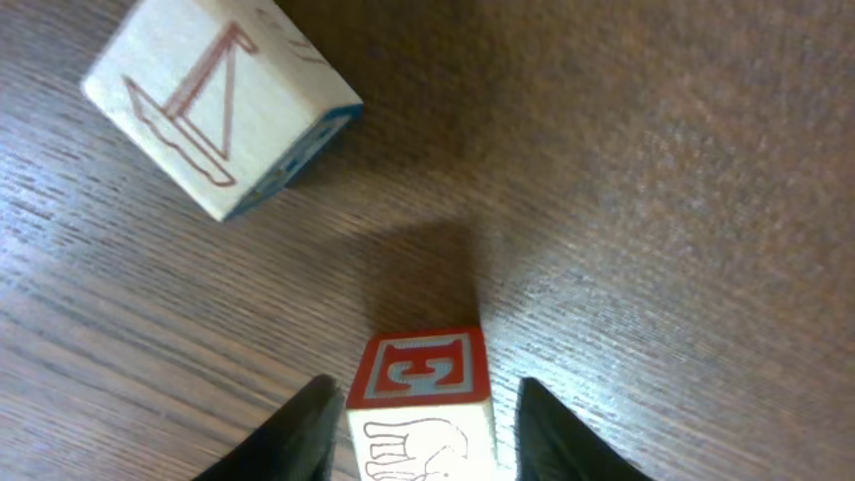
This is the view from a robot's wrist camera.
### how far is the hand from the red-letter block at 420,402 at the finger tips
approx. 0.007 m

